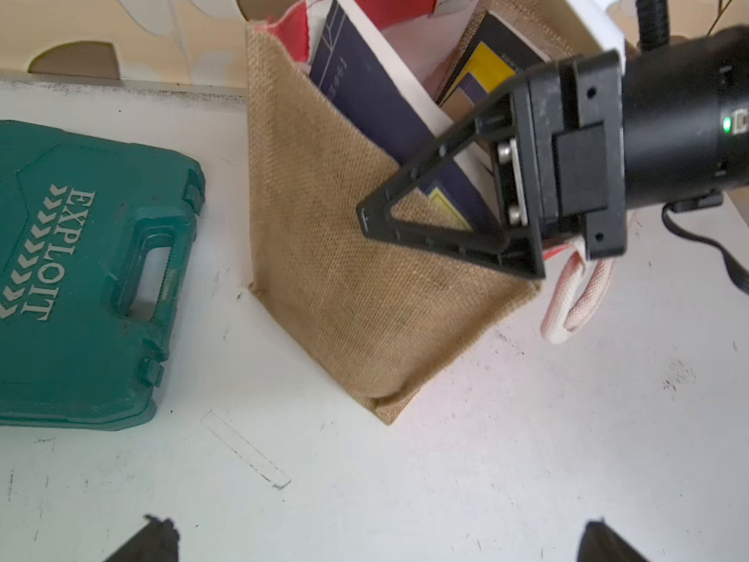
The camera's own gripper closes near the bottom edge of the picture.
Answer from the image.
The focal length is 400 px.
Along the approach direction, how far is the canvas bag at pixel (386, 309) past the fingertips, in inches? 6.7in.
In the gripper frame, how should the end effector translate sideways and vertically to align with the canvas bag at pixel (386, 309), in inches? Right by 0.2in, down by 1.0in.
